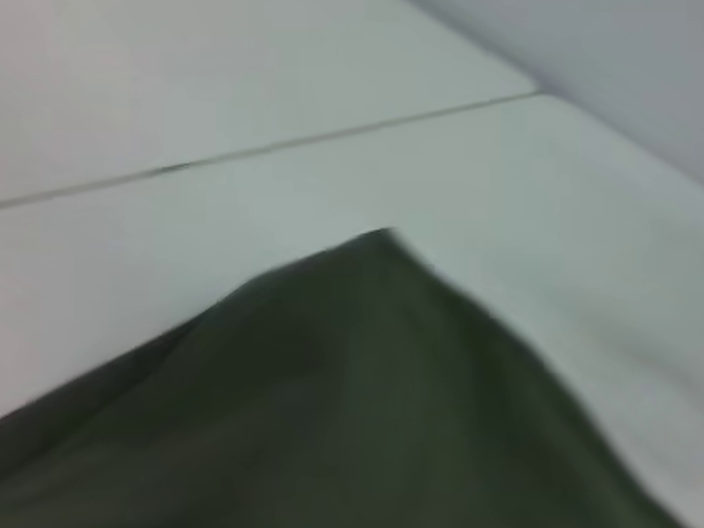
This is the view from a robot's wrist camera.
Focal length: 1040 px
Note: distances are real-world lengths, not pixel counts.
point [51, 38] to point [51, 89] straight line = 0.064 m
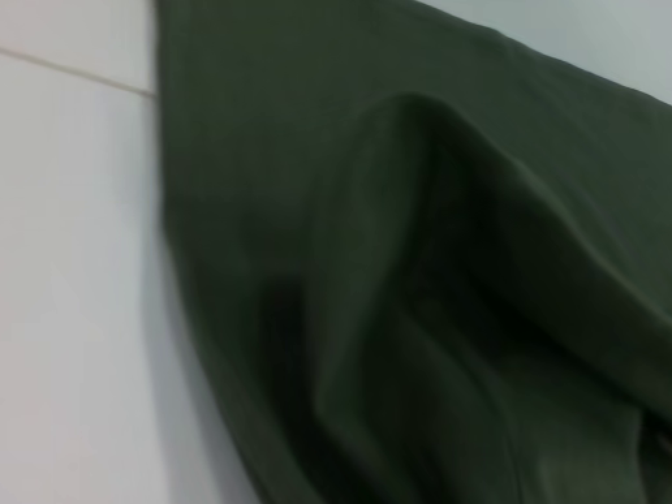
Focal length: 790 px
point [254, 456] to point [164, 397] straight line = 0.031 m
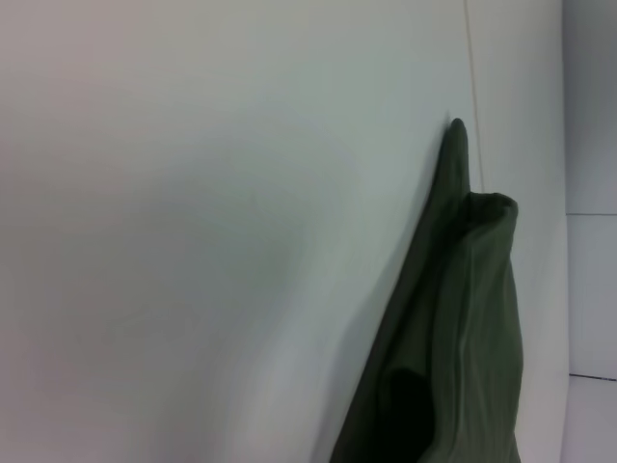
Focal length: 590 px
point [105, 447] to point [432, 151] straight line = 0.231 m
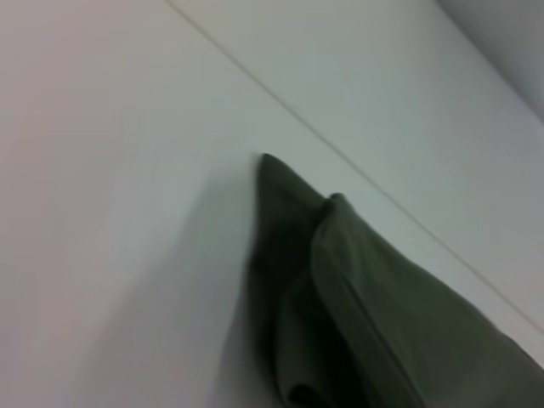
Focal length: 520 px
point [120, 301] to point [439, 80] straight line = 0.525 m
